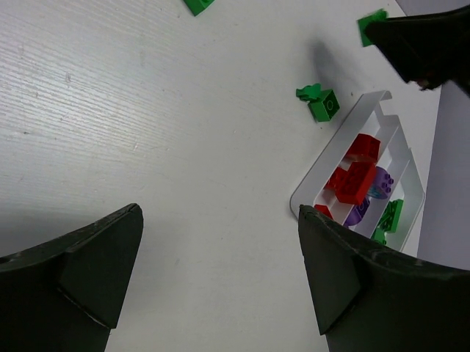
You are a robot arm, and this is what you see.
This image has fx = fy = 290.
If the camera turned toward the green brick at [325, 106] and badly overshot, from which edge of the view would the green brick at [325, 106] leave, left or right?
A: left B: right

A: left

If this photo were printed mirror-reversed across a two-page spread, which page would the white tray at [366, 119] be on, right or left?
A: right B: left

B: left

